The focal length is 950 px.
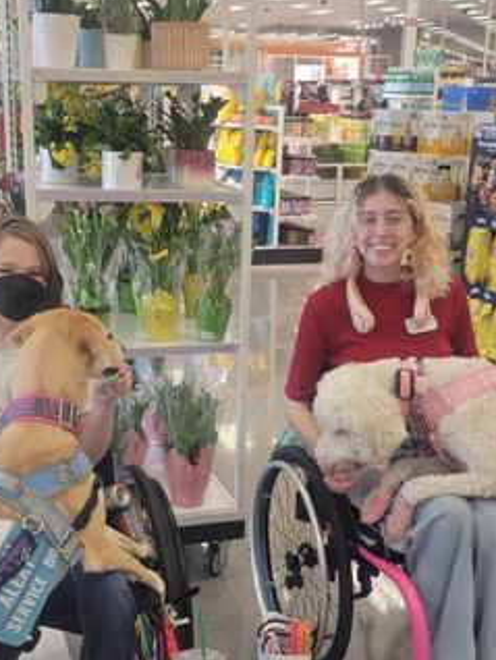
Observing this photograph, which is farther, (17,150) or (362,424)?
(17,150)

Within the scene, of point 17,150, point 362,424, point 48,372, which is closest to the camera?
point 48,372

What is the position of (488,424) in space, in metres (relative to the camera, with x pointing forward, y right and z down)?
(2.24, 0.56, 0.22)

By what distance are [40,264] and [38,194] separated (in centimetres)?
76

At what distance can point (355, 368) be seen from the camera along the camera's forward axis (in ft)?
7.71

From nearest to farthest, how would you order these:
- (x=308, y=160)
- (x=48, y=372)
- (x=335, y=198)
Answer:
(x=48, y=372)
(x=308, y=160)
(x=335, y=198)

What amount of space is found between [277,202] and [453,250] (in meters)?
4.02

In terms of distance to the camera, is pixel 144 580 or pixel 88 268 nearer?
pixel 144 580

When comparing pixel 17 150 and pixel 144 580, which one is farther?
pixel 17 150

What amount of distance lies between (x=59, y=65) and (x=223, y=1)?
3.11 ft

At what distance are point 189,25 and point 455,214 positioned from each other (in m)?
2.80

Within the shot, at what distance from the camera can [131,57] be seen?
2941 mm

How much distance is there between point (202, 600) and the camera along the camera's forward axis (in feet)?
10.1

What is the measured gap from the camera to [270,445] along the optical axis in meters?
4.41

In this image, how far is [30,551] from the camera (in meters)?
1.70

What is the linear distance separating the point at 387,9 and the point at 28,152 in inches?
1027

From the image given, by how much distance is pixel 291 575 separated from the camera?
102 inches

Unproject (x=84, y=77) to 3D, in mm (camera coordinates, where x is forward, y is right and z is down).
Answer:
(2868, -489, -749)

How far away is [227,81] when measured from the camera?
3054mm

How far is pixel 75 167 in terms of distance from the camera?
3.06 metres

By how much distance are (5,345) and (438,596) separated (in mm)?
1159

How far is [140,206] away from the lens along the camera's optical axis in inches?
121

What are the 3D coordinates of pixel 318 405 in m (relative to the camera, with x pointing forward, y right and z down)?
(2.38, 0.18, 0.19)
